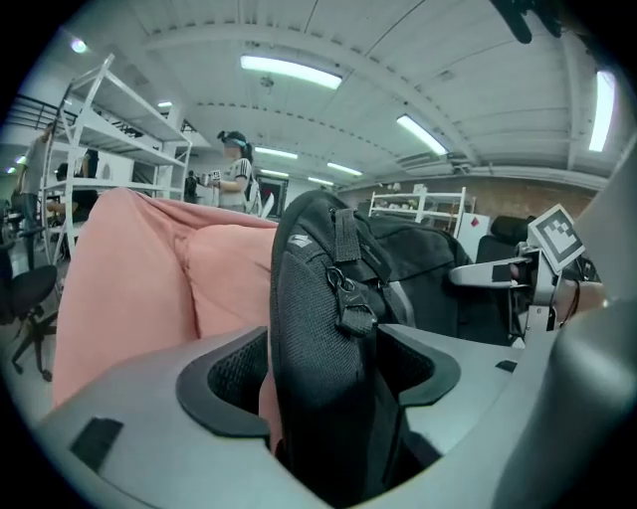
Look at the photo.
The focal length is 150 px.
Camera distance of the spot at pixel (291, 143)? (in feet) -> Depth: 12.6 ft.
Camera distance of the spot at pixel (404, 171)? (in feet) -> Depth: 12.5 ft.
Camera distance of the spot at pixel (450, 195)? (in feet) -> Depth: 8.0 ft.
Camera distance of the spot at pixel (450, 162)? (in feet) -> Depth: 7.9 ft.
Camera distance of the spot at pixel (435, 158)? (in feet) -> Depth: 8.5 ft.
